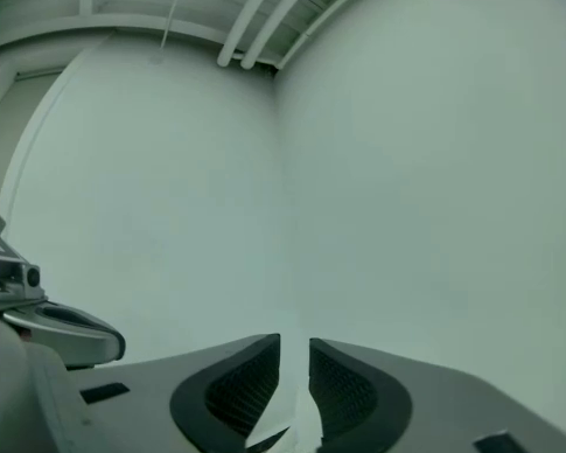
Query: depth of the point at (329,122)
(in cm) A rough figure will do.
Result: The point at (329,122) sits about 74 cm away.
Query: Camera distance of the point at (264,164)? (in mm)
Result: It's about 991 mm away.
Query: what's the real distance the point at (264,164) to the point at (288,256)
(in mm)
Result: It comes to 535 mm.
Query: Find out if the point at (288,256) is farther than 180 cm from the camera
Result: No.
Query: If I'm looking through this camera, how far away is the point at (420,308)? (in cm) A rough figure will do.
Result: 37 cm from the camera.
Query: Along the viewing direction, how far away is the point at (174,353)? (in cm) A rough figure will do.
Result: I'd say 52 cm.
